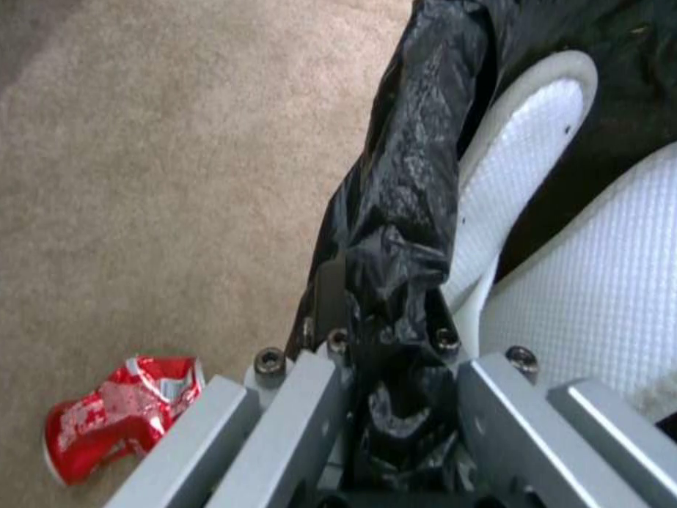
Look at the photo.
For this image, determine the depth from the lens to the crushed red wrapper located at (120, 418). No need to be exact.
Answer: 299 millimeters.
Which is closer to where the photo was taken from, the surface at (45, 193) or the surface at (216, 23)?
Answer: The surface at (45, 193).
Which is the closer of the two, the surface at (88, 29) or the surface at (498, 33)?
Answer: The surface at (498, 33).
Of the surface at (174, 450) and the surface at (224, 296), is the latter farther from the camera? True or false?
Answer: True.
